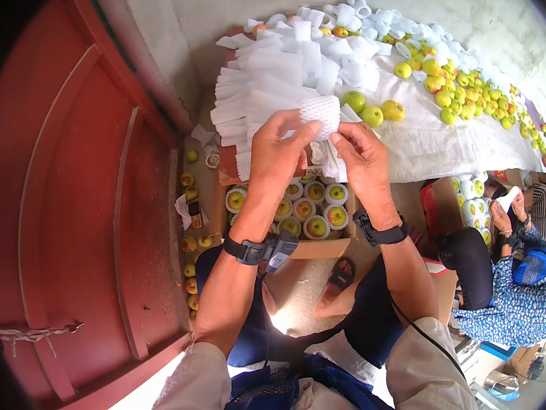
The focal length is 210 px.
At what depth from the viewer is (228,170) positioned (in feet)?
1.577

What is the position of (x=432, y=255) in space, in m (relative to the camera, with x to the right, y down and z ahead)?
(0.754, 0.236, 0.759)

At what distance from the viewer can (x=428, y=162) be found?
45.6 centimetres

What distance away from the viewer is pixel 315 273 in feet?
2.619

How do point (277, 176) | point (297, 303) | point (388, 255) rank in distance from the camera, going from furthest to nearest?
point (297, 303), point (388, 255), point (277, 176)

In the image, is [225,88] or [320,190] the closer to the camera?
[225,88]

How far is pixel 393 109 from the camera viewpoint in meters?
0.455

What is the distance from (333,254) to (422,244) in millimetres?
495

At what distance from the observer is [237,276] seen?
0.936ft

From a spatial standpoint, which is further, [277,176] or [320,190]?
[320,190]

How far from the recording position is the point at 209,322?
0.283 meters

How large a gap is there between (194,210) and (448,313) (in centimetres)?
112.1

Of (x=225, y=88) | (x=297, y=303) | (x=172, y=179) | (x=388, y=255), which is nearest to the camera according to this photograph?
(x=388, y=255)

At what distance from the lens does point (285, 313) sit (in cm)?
76.7

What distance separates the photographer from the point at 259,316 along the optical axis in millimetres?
384

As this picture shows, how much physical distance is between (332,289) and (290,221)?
313mm

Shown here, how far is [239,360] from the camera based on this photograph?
366 millimetres

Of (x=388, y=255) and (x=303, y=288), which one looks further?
(x=303, y=288)

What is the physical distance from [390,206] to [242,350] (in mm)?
403

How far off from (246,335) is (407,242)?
1.161 feet

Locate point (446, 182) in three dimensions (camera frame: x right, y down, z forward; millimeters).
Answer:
(731, -104, 656)

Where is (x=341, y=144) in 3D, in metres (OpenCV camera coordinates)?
(0.101, -0.090, 0.291)

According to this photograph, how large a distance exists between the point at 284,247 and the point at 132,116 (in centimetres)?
69.3
